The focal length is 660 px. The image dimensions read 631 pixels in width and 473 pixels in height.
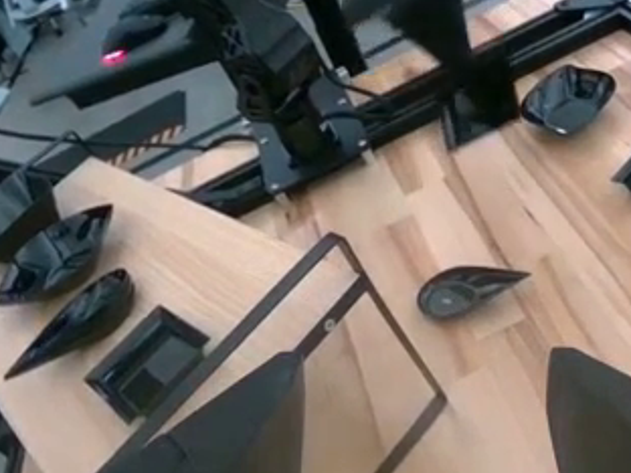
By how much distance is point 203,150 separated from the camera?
917mm

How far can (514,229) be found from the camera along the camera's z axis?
0.553 meters

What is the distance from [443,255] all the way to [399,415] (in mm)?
159

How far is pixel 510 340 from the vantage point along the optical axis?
0.474 m

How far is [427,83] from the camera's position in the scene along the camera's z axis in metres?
0.757

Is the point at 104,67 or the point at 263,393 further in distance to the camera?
the point at 104,67

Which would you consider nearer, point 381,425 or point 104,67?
point 381,425

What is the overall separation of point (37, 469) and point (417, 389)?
14.31 inches

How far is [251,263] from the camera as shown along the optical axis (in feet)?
1.403

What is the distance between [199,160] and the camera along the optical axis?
0.892 meters

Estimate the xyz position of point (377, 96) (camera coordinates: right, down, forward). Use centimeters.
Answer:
(7.5, -16.6, 78.3)

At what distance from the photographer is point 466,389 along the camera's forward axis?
1.518ft

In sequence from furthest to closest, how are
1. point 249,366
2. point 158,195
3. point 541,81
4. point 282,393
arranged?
point 541,81 → point 158,195 → point 249,366 → point 282,393

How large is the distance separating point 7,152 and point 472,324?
51.5 centimetres

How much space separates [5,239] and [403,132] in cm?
41.0

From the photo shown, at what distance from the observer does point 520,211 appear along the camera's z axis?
56.7cm

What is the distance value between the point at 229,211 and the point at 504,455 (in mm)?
443

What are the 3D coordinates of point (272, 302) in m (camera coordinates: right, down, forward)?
(-0.022, 0.034, 0.343)

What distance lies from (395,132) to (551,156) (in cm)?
19.1

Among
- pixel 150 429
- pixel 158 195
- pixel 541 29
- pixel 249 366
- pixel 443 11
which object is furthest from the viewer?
pixel 541 29

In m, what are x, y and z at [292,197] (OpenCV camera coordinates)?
(-0.024, -0.043, 0.740)

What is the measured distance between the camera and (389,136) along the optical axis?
2.404 feet

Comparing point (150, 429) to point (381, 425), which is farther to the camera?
point (381, 425)
